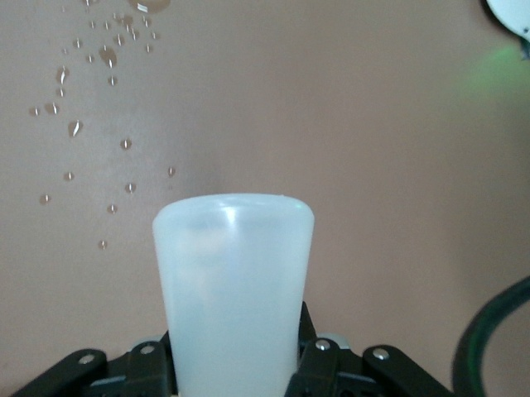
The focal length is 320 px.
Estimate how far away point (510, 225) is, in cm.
41.5
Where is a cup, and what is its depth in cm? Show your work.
Pixel: (233, 251)
Opposite edges: (163, 295), (302, 295)
Apparent span = 302 - 163 = 139 px
Real span ≈ 5.5 cm
Depth = focal length * real span / apparent span = 320 * 5.5 / 139 = 12.7 cm
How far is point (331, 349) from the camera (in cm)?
11.2
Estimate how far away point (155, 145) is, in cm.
33.1
